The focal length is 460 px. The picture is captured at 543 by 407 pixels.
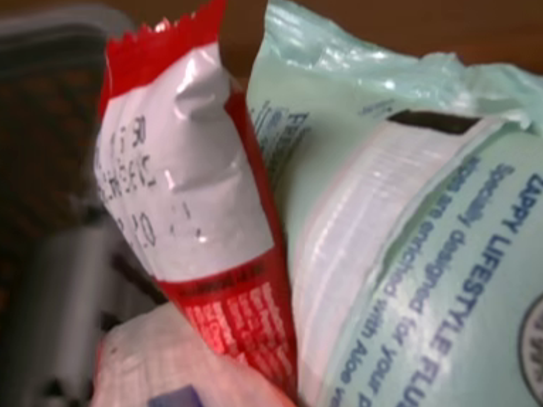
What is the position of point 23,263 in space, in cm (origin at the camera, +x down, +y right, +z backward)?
(6.8, -28.2, -52.6)

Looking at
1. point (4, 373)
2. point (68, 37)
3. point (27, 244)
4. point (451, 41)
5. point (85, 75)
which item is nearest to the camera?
point (68, 37)

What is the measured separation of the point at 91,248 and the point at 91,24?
0.918 ft

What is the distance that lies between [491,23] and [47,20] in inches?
19.70

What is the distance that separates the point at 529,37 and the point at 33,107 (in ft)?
1.884

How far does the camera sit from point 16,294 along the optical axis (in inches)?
20.03

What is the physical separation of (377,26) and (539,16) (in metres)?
0.198

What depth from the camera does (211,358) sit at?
0.082 metres

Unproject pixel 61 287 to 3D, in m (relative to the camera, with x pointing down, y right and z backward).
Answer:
(0.093, -0.232, -0.511)

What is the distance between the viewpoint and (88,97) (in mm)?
373

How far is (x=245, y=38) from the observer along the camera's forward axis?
0.589 m

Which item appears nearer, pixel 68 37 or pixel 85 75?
pixel 68 37

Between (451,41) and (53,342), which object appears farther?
(451,41)

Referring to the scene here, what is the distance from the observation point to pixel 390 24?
0.573m

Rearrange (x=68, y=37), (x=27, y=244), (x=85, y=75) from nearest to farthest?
(x=68, y=37) → (x=85, y=75) → (x=27, y=244)

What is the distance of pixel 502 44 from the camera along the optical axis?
1.919ft

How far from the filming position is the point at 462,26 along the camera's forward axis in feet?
1.880

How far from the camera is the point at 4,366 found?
47.1 cm

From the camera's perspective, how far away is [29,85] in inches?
14.39

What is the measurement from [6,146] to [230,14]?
293mm

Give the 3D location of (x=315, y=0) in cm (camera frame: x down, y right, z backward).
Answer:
(-23.6, 5.2, -54.4)

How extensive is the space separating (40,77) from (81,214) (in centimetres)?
20.6

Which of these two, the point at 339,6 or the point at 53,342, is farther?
the point at 339,6
